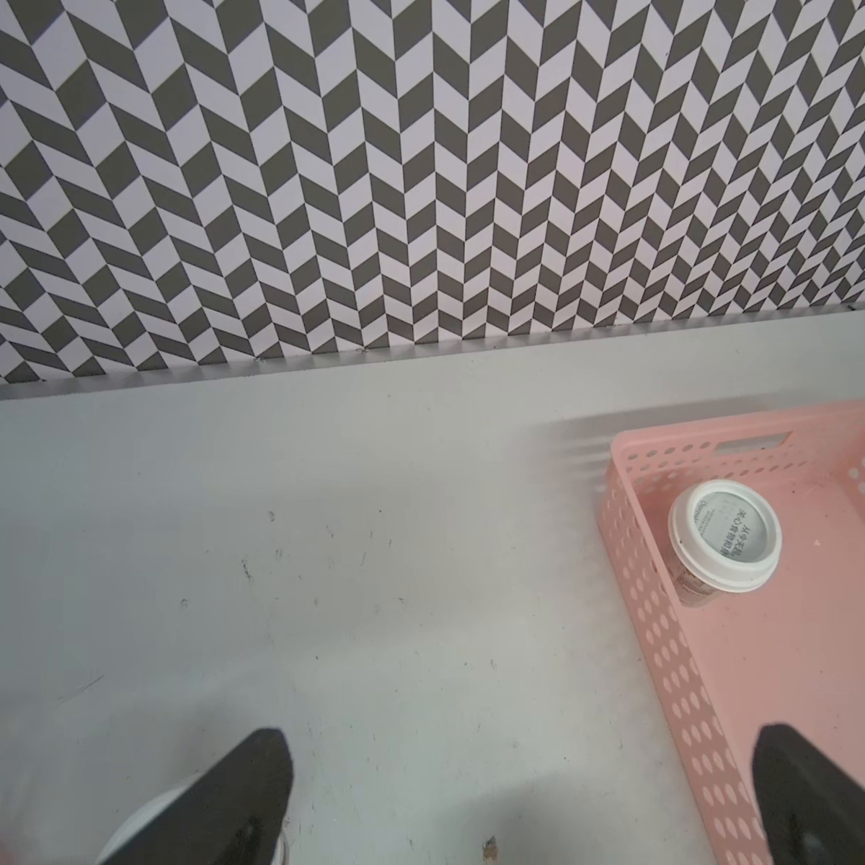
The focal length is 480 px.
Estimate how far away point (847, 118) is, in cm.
43.1
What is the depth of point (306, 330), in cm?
46.0
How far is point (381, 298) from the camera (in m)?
0.453
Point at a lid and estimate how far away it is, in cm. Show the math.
Pixel: (723, 520)
Edges: (670, 536), (781, 536)
Apparent size = 781 - 670 = 111 px
True size: about 7.1 cm
Distance = focal length * true size / apparent size = 480 * 7.1 / 111 = 30.7 cm
